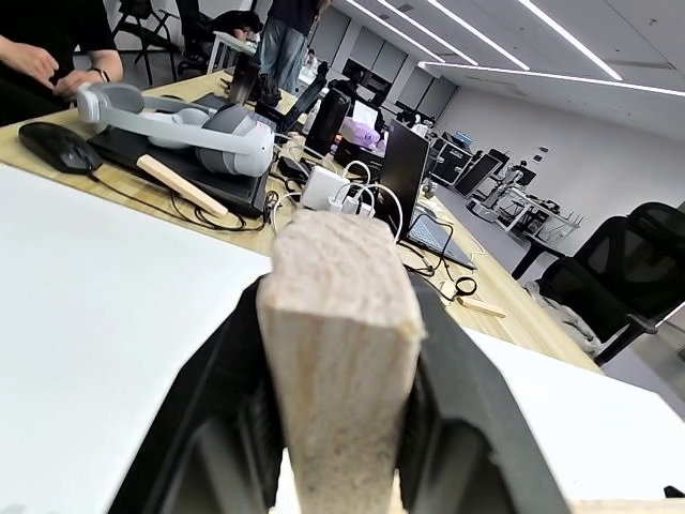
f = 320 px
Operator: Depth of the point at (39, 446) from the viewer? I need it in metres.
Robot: It's 0.188 m away.
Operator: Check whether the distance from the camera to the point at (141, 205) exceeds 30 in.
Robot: No.
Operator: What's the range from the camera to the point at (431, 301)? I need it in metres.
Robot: Looks like 0.071 m.
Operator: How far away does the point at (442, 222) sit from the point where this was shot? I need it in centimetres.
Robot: 107.4 cm from the camera.
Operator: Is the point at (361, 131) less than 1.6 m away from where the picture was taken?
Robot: Yes.
